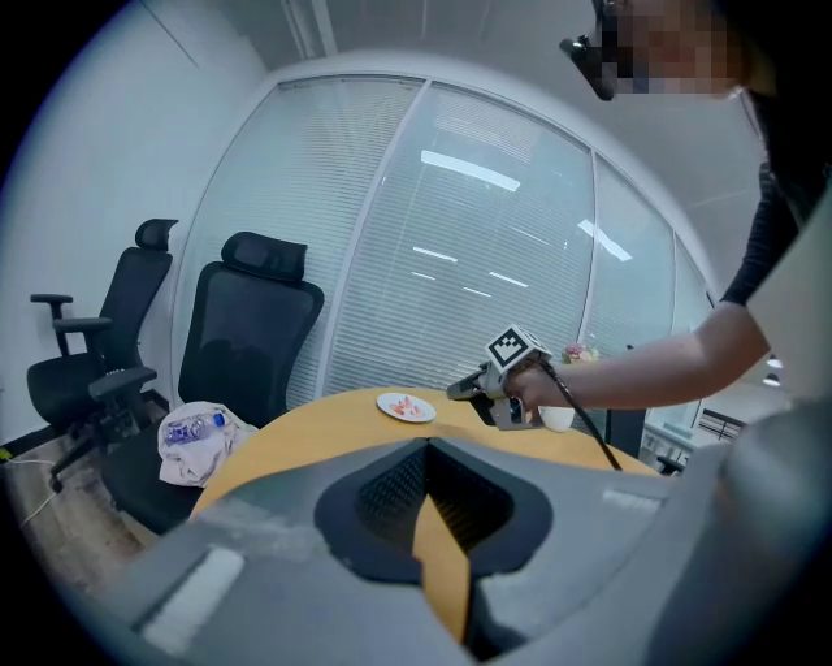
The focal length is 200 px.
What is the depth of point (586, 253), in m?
0.749
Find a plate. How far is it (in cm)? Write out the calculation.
Location: (391, 406)
Opposite edges: (377, 398), (435, 417)
Apparent size = sqrt((435 - 377)^2 + (417 - 398)^2) = 61 px
True size: about 15.5 cm
Depth = focal length * true size / apparent size = 200 * 15.5 / 61 = 50.8 cm
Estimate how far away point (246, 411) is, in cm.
53.1
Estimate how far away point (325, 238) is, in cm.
69.9
